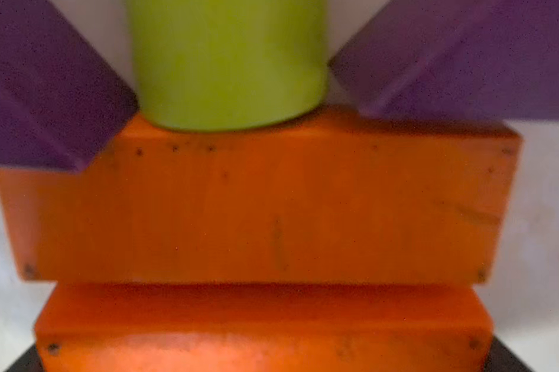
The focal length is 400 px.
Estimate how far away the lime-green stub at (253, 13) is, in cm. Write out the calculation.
Actual size ≈ 3.2 cm
Endpoints: (128, 20), (327, 9)
Size in pixels = √((327 - 128)² + (20 - 9)²) = 199 px
Distance from the camera = focal length · actual size / size in pixels = 400 · 3.2 / 199 = 6.4 cm
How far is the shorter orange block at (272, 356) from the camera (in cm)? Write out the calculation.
Actual size ≈ 8.8 cm
Endpoints: (39, 355), (485, 358)
Size in pixels = √((485 - 39)² + (358 - 355)²) = 446 px
Distance from the camera = focal length · actual size / size in pixels = 400 · 8.8 / 446 = 7.9 cm
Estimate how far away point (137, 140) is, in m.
0.067
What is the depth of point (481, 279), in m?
0.074
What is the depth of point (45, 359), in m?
0.078
